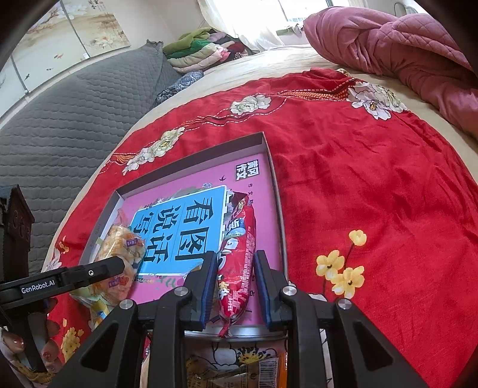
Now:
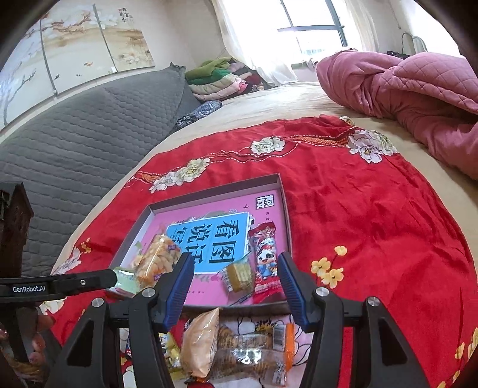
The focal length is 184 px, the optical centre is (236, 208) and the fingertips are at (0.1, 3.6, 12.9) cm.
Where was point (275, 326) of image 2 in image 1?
[264, 357]
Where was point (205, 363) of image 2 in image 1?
out of view
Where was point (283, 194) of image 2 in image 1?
[270, 158]
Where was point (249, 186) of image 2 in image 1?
[226, 151]
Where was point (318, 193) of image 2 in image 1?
[319, 155]
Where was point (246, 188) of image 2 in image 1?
[223, 154]
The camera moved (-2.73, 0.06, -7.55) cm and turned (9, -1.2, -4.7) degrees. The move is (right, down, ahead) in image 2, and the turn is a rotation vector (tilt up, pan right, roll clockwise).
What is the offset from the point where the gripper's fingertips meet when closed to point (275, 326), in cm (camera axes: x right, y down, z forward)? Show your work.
Match in image 1: (264, 357)
Lens distortion: too large to triangulate
Depth ≈ 15.3 cm
Right of the camera ≈ 3.8 cm
Down from the camera ≈ 11.7 cm
Offset = (right, down, depth) − fingertips = (3.8, 11.7, 15.3) − (0.1, 3.6, 12.9) = (3.7, 8.1, 2.4) cm
Between the fingers? no
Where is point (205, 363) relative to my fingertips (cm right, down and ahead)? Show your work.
Match in image 1: out of view, so can't triangulate
Depth ≈ 10.9 cm
Right of the camera ≈ -2.6 cm
Down from the camera ≈ 12.8 cm
Offset = (right, down, depth) − fingertips = (-2.6, 12.8, 10.9) − (0.1, 3.6, 12.9) = (-2.7, 9.2, -2.0) cm
Between the fingers? no
